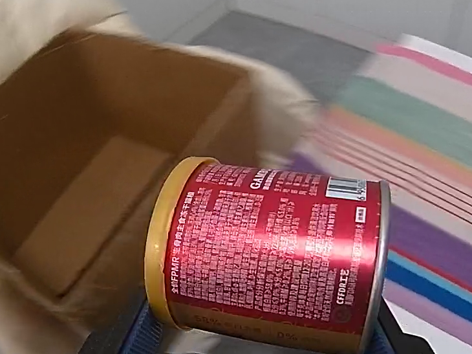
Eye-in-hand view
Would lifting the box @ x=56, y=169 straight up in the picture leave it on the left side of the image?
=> Yes
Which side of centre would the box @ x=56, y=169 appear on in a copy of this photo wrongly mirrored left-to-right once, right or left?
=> Right
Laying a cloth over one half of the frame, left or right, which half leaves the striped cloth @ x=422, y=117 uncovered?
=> Left
